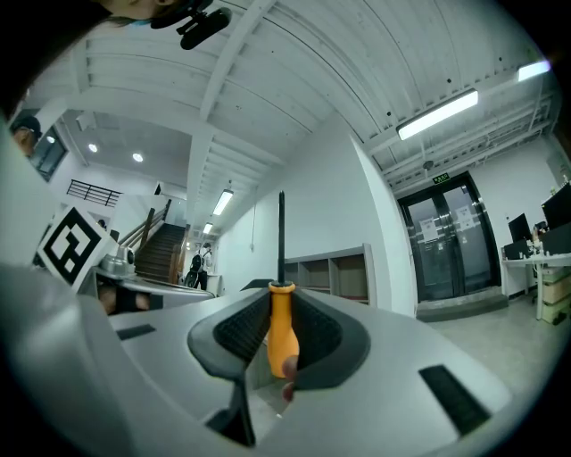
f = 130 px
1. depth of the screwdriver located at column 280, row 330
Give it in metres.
It's roughly 0.10 m from the lens.
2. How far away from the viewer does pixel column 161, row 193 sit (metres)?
I'd say 4.31 m.
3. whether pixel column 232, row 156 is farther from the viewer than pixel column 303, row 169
yes
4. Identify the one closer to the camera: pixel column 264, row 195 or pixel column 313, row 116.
Closer: pixel column 313, row 116
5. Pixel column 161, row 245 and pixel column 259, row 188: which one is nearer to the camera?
Pixel column 259, row 188 is nearer.
